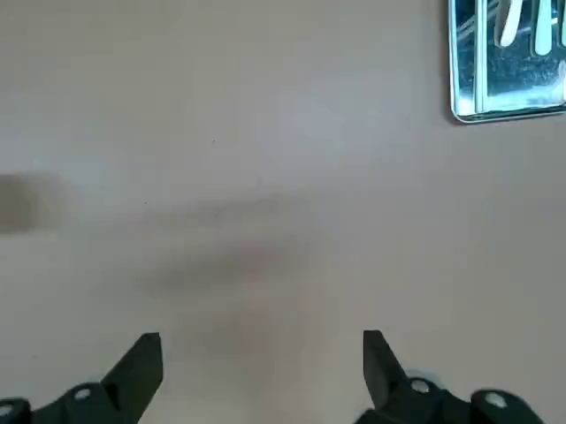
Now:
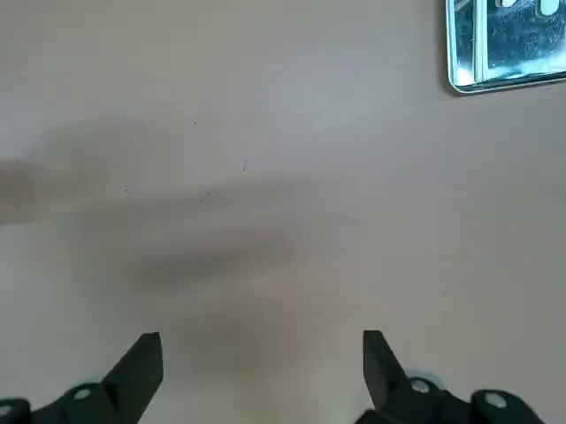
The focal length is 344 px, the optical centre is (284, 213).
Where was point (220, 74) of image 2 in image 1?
[239, 97]
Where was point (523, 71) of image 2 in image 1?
[520, 105]
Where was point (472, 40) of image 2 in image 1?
[473, 74]
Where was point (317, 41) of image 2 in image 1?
[330, 70]
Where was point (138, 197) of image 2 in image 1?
[155, 209]
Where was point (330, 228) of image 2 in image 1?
[337, 244]
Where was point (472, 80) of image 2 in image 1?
[473, 111]
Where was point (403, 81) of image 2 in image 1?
[409, 109]
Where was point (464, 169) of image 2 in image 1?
[465, 192]
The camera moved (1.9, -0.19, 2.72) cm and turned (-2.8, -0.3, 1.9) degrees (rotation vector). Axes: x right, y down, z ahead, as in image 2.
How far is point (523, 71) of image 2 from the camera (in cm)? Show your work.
Same point in image 1: (520, 105)
Lens distortion: small
Corrected for the turn = (520, 105) rotated by (2.8, 0.3, -1.9) degrees = (523, 78)
Parallax in y = 78 − 71 = 7 px, too small to triangulate
Depth ≈ 49.0 cm
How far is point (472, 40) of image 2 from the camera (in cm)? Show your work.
Same point in image 1: (473, 74)
Lens distortion: small
Corrected for the turn = (473, 74) rotated by (2.8, 0.3, -1.9) degrees = (474, 47)
Parallax in y = 47 − 40 = 7 px, too small to triangulate
Depth ≈ 48.3 cm
